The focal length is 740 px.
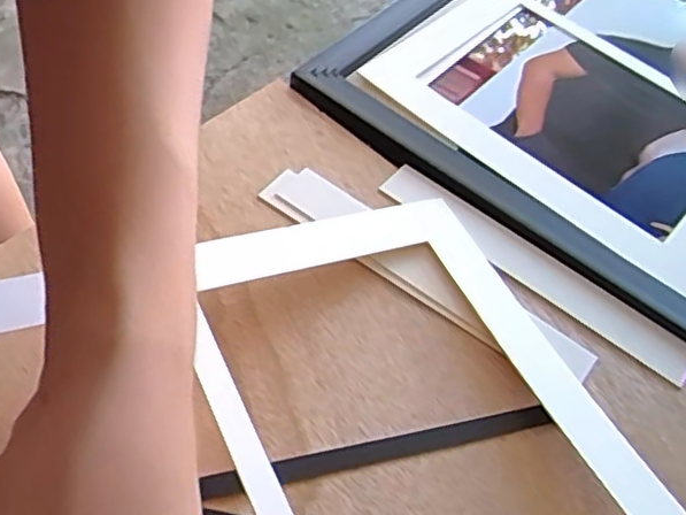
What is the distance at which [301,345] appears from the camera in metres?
0.34

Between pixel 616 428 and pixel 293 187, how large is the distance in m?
0.19

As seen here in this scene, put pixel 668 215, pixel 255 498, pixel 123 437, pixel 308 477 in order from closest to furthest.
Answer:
pixel 123 437, pixel 255 498, pixel 308 477, pixel 668 215

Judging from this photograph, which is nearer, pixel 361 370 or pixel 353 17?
pixel 361 370

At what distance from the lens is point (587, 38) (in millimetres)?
512

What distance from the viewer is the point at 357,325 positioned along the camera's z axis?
1.135 feet

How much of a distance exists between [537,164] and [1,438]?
30.6cm

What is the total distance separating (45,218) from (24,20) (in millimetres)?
86

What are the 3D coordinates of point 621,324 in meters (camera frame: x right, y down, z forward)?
(0.136, 0.033, 0.363)

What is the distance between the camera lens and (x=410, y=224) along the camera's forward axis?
1.262 ft

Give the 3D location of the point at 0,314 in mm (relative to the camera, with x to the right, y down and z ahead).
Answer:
(-132, 22, 282)

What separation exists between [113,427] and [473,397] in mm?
188

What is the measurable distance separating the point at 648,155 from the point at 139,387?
13.93 inches

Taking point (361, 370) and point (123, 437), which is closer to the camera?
point (123, 437)

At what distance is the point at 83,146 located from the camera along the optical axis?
0.747 feet

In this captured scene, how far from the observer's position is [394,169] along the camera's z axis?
406 mm

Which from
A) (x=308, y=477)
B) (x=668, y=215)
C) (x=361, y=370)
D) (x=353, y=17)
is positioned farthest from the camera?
(x=353, y=17)

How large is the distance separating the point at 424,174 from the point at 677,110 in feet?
0.60

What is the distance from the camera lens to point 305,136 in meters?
0.41

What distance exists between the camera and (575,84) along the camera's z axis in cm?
46.7

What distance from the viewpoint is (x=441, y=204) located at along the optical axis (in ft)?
1.29

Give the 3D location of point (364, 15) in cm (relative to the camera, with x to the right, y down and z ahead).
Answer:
(5.1, -56.8, 173.2)

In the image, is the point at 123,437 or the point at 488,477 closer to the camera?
the point at 123,437
